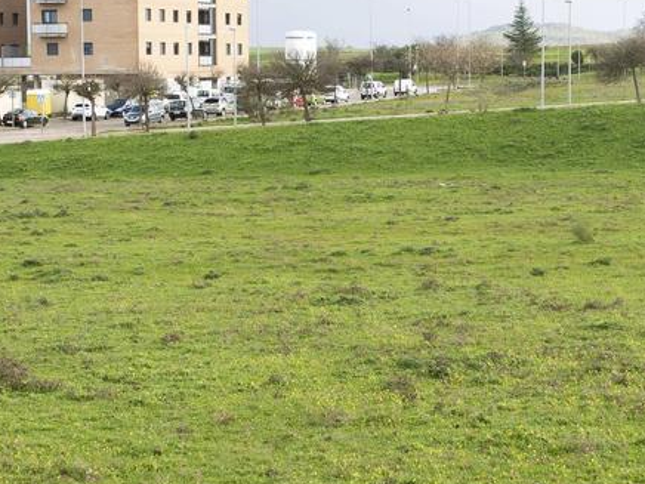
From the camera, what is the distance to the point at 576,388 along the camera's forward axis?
749 inches

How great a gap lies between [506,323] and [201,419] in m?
7.87

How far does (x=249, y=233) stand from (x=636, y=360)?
2024cm

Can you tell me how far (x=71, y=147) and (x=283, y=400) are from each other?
47.8 meters

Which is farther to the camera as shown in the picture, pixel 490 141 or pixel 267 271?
pixel 490 141

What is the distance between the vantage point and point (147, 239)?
38.5 m

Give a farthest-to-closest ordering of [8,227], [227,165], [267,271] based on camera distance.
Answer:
[227,165]
[8,227]
[267,271]

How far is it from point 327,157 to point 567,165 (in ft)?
31.3

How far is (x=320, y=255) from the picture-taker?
34231mm

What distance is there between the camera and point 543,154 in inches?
2354

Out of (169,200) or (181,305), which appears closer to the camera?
(181,305)

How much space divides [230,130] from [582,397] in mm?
48924

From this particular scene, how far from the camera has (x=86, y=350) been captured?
876 inches

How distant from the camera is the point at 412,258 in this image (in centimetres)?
3364

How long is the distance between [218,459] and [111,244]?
21.8m

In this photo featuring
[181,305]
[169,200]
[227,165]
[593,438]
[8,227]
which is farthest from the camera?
[227,165]

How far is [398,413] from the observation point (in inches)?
701

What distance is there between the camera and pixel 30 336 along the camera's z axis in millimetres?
23487

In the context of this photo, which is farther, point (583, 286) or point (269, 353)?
point (583, 286)

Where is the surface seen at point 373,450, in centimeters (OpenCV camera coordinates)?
(54, 221, 1612)

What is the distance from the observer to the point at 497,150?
6105 centimetres

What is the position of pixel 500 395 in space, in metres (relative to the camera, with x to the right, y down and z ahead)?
(2.21, 1.90, 18.79)

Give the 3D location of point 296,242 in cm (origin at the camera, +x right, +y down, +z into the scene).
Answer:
(-63, 0, 3734)
